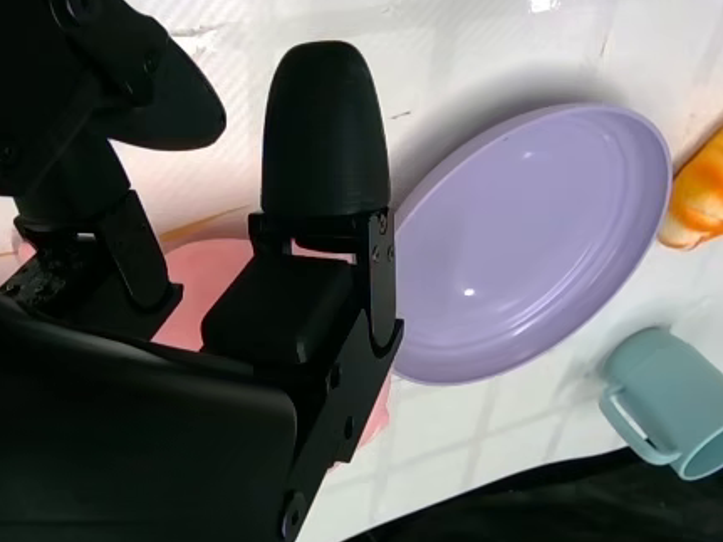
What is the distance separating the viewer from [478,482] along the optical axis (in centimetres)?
61.0

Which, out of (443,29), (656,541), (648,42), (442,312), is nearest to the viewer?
(443,29)

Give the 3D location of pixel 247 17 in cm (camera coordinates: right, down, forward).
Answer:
(-4.4, -9.8, 25.0)

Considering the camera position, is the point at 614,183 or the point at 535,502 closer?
the point at 614,183

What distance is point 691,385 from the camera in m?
0.503

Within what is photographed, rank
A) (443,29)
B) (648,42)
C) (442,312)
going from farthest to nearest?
(442,312)
(648,42)
(443,29)

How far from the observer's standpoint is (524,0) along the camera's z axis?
29.9cm

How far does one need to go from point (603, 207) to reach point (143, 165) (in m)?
0.271

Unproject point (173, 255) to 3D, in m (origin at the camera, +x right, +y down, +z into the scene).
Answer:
(-0.085, -0.007, 0.295)

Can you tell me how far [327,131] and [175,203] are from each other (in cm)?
18.3

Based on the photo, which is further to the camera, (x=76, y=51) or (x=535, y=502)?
(x=535, y=502)

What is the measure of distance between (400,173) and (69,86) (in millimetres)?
260

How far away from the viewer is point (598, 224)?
0.414 m

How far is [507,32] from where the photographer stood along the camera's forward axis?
1.005ft

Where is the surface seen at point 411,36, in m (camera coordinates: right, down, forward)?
(0.022, -0.102, 0.286)

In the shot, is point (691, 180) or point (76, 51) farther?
point (691, 180)

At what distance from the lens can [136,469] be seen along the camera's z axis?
0.068m

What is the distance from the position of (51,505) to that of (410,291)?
0.334m

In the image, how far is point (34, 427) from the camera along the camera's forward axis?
5.9cm

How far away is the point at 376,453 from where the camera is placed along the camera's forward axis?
50.6 cm

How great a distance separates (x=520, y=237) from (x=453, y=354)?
89 mm

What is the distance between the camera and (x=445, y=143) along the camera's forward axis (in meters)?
0.334

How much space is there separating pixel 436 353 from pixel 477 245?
0.079 meters
